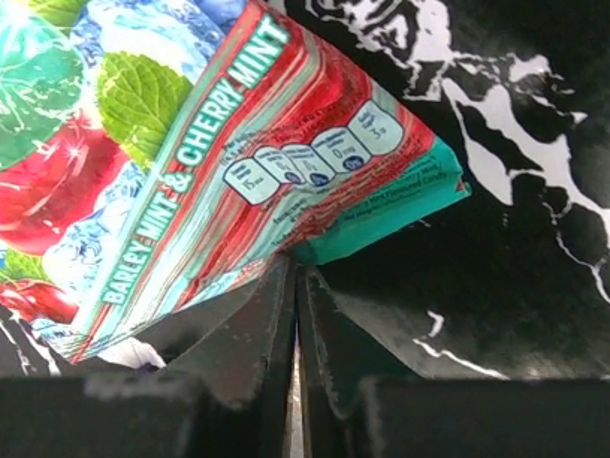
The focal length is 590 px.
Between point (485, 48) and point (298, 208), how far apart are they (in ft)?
0.170

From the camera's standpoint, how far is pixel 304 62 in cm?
10.5

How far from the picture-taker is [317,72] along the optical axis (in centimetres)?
10.6

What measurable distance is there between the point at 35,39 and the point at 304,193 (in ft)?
0.199

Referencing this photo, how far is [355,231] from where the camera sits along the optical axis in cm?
13.2

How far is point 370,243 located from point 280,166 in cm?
3.0

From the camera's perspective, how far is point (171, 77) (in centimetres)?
10.6

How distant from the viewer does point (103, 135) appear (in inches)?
4.55

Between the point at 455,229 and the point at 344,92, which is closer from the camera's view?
the point at 344,92

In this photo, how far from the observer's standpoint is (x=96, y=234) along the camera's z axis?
0.424ft

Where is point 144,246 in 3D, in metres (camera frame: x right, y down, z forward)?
(-0.036, 0.004, 0.130)

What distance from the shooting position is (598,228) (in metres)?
0.123

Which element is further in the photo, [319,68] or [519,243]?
[519,243]

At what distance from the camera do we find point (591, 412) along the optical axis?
34mm

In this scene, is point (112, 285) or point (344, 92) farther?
point (112, 285)

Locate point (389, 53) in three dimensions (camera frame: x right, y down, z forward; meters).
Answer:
(0.019, -0.040, 0.130)

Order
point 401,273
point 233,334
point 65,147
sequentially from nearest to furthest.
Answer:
point 233,334
point 65,147
point 401,273

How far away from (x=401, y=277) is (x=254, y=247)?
3.8 cm

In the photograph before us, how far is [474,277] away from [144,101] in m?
0.083

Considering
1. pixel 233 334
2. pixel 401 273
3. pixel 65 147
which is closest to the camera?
pixel 233 334

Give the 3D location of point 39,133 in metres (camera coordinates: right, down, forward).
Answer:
(-0.054, -0.019, 0.118)

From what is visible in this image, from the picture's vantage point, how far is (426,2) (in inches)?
4.88

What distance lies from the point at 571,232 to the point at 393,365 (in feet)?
0.201
